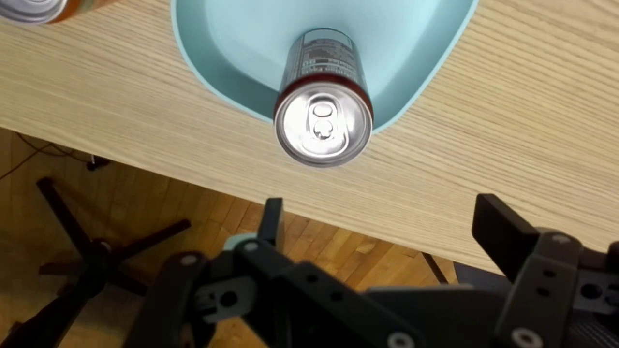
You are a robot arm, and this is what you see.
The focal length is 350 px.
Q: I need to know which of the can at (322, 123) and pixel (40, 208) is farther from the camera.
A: pixel (40, 208)
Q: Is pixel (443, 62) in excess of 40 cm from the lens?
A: no
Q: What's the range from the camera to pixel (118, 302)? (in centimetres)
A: 166.5
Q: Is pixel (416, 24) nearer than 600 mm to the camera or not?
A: yes
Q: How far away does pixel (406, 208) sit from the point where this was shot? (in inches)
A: 14.0
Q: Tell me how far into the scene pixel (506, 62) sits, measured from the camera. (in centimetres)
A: 27.4
